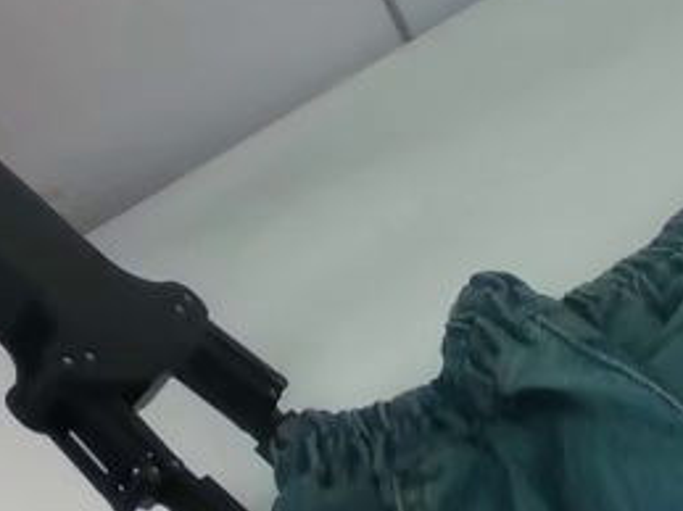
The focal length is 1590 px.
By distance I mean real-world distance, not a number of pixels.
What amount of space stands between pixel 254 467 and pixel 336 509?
3.24 inches

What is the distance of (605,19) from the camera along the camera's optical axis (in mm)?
777

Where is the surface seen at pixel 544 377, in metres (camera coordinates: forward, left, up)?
(0.506, -0.064, -0.039)

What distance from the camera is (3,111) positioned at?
826mm

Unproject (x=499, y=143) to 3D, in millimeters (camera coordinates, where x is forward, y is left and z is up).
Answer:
(719, -71, 51)

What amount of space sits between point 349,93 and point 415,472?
0.387 m

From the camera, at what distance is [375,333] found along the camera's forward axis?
62.6cm

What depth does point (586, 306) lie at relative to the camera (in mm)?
531

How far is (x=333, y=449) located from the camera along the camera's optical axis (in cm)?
52.5

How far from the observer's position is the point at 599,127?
0.683 metres

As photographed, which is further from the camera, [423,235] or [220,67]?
[220,67]

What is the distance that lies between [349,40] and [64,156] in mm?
162

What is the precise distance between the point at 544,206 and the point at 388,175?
118 millimetres

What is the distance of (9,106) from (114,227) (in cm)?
8.1

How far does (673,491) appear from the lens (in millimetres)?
439

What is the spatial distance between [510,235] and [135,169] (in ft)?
0.930

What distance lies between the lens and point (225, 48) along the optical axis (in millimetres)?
854

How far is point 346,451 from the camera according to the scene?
0.523 metres

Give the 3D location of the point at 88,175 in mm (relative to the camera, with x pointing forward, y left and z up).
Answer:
(853, 129, 41)
